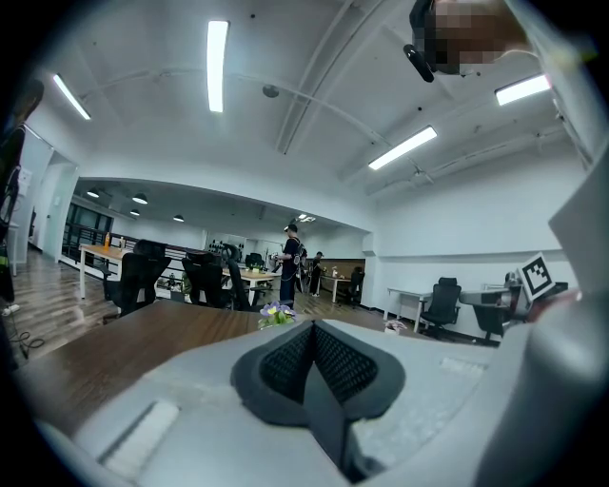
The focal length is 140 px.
The point at (x=438, y=250) has a depth from the camera of 2.10 m.
The point at (x=389, y=171) appears at a camera distance of 2.69 m.
The camera is separated from the point at (x=350, y=138) by 2.20 m.
With the point at (x=273, y=127) set to zero depth, the point at (x=398, y=251) sits at 0.71 m.
